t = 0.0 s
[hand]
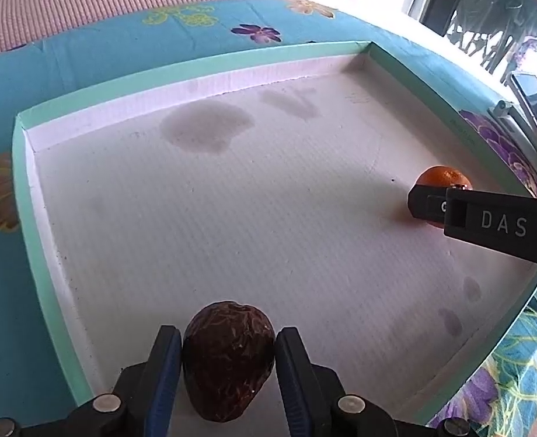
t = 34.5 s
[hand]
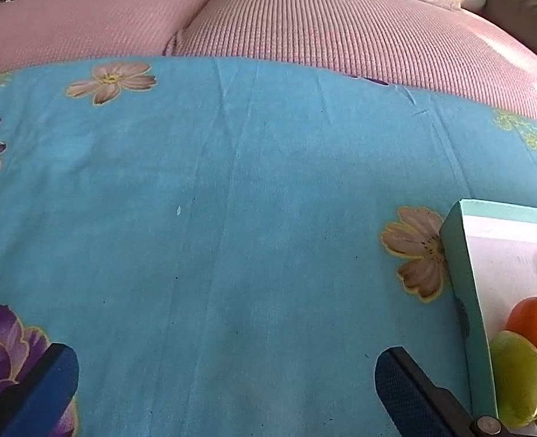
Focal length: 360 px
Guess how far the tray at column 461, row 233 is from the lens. 18.6 cm
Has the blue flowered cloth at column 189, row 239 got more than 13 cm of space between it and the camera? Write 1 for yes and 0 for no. 1
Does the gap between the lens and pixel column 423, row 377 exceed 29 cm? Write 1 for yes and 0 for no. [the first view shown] 0
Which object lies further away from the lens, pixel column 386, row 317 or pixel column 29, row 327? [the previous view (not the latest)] Pixel column 386, row 317
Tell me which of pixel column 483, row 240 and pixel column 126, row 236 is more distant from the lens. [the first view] Pixel column 126, row 236
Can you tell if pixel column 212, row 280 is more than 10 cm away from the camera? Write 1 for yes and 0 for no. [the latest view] 1
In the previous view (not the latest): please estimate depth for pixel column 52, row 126 17.9 cm
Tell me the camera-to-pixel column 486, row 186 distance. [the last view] 25.6 cm
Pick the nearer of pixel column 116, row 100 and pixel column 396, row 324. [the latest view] Pixel column 396, row 324
